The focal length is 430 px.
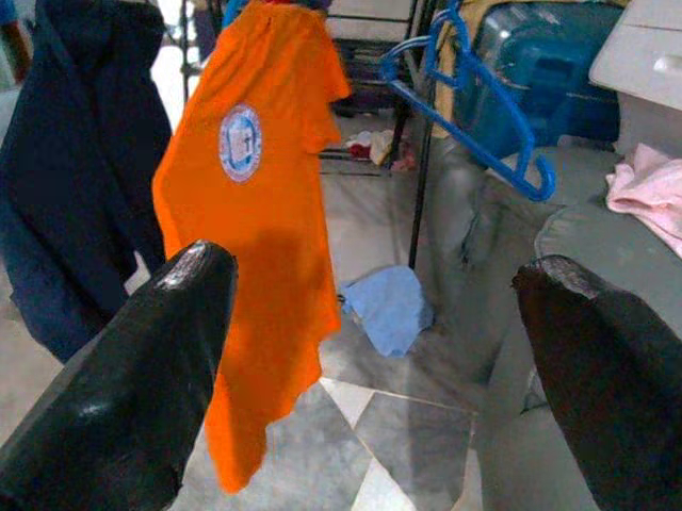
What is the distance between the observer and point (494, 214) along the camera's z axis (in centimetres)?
77.3

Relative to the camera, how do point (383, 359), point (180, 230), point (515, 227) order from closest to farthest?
1. point (180, 230)
2. point (515, 227)
3. point (383, 359)

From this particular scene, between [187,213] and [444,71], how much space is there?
30.93 inches

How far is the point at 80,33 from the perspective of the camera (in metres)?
0.43

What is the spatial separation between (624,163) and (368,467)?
0.71 m

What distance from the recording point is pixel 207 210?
422 millimetres

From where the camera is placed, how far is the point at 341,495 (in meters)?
0.81

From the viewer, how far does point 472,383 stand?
939 millimetres

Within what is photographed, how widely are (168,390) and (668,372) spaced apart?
0.07 metres

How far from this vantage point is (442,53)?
974 mm

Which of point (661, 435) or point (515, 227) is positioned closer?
point (661, 435)

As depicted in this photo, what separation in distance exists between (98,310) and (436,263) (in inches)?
28.42

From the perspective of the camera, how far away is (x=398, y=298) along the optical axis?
1102mm

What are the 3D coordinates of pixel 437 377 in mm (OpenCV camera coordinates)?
(229, 312, 1024)

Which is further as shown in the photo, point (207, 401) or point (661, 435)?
point (207, 401)

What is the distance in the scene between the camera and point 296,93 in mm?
526

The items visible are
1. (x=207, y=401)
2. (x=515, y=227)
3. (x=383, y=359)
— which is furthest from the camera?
(x=383, y=359)

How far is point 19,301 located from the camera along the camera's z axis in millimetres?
424

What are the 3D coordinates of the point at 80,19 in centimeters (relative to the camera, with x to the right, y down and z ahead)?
(-26.1, -22.7, 42.8)

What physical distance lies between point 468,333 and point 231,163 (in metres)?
0.66

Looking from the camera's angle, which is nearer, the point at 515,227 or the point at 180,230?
the point at 180,230

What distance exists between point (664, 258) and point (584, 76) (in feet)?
1.40

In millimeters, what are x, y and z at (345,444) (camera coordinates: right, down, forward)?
(9, 409, 884)
